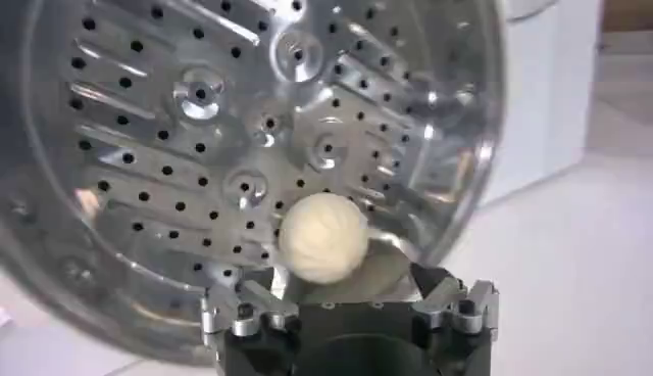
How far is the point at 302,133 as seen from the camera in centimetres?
25.4

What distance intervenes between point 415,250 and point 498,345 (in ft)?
0.600

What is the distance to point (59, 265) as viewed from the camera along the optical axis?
0.175 m

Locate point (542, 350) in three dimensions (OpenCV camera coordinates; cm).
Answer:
(21.4, 15.8, 32.9)

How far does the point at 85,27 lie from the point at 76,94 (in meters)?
0.038

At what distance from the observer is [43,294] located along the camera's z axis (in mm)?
158

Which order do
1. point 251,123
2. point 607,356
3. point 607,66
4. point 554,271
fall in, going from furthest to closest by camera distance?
1. point 607,66
2. point 554,271
3. point 607,356
4. point 251,123

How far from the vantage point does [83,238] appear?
8.11 inches

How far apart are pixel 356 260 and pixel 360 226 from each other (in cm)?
2.6

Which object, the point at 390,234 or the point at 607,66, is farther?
the point at 607,66

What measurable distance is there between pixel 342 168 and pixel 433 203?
79 mm

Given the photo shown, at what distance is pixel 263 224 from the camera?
267mm

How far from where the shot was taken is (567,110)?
1.851 ft

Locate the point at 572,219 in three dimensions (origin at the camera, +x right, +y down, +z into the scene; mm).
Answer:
(367, 39, 495)

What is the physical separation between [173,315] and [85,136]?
5.05 inches

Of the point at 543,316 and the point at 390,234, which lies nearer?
the point at 390,234

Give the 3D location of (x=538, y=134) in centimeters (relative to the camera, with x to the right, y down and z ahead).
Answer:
(35.5, -9.9, 55.8)

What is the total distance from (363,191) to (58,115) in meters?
0.217

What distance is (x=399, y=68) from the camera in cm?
26.9

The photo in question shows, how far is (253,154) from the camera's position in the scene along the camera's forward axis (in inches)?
9.66

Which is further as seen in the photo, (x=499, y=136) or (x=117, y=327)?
(x=499, y=136)

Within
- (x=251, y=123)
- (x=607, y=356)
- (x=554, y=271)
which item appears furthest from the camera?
(x=554, y=271)

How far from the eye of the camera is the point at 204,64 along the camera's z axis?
0.214 meters
